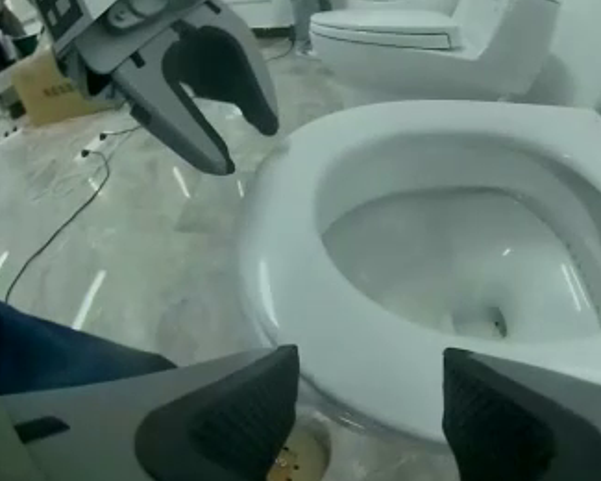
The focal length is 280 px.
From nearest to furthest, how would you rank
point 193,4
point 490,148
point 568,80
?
point 193,4, point 490,148, point 568,80

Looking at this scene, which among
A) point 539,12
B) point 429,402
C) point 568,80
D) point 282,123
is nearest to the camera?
point 429,402

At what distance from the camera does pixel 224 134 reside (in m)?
1.131

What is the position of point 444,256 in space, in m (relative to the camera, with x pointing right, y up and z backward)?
(0.199, -0.026, -0.354)

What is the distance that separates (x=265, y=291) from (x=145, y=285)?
68.5cm

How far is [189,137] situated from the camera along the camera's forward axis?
16.5 centimetres

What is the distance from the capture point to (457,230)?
1.109 feet

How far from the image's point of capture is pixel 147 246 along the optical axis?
808 mm

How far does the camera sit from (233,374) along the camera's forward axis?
0.248 ft

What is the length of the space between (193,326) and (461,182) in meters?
0.618

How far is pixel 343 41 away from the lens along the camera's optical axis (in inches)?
26.49

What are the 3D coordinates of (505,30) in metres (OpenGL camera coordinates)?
(0.526, 0.566, -0.486)

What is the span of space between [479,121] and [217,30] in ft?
0.909

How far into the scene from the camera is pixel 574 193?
0.242 m

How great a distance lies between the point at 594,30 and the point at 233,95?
1.028 meters

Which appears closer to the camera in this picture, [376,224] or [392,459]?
[376,224]

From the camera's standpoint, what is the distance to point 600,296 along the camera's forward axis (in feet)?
0.711

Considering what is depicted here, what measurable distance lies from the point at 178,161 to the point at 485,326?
1.115 meters

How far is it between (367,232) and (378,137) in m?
0.114

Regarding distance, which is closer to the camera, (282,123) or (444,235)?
(444,235)

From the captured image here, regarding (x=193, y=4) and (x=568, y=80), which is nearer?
(x=193, y=4)

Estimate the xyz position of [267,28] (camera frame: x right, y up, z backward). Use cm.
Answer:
(-39.7, 191.9, -218.4)

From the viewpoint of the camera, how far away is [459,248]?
0.351 meters
